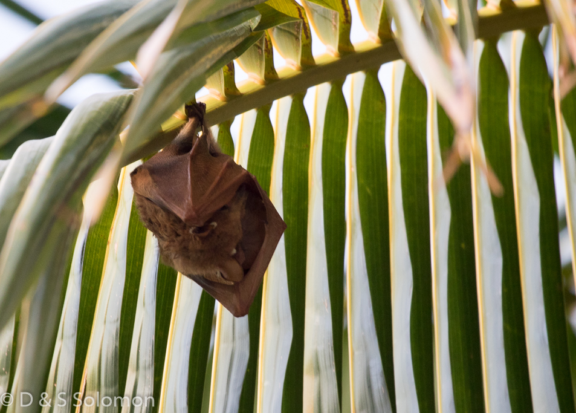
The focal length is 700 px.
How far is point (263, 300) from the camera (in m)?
0.498
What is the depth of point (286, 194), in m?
0.511
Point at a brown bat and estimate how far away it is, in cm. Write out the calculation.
Pixel: (208, 214)
Opposite edges: (170, 143), (252, 299)
Size in the image = √((252 - 170)² + (299 - 143)²) = 176 px
Real size ≈ 12.0 cm
Depth = focal length · real size / size in the image = 700 · 12.0 / 176 = 47.7 cm
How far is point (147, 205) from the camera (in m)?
0.478
